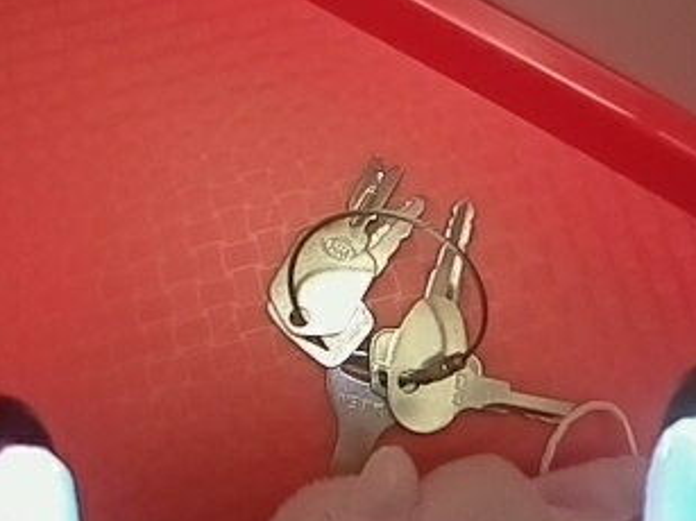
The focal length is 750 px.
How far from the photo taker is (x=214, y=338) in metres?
0.20

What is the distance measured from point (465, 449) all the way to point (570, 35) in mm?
113

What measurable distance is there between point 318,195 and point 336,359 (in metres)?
0.04

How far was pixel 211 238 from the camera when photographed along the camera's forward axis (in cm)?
20.7

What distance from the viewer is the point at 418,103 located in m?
0.21

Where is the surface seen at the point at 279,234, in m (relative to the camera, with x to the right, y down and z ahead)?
(-0.019, -0.007, 0.207)

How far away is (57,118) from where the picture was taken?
0.21 meters

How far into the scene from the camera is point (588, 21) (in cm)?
18.7

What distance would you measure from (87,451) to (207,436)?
0.03 m

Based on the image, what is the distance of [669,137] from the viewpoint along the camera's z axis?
19.9cm

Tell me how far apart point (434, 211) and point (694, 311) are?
0.253ft

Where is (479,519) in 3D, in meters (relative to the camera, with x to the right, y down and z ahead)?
(0.028, 0.056, 0.167)

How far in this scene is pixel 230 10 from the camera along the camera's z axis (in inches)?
8.47

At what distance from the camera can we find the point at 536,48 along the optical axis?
0.20m

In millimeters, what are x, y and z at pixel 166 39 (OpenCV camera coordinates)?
(-53, -65, 214)

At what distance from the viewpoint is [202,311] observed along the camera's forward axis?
0.20 m

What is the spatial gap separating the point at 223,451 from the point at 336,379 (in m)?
0.04

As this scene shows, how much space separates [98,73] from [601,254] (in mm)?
153
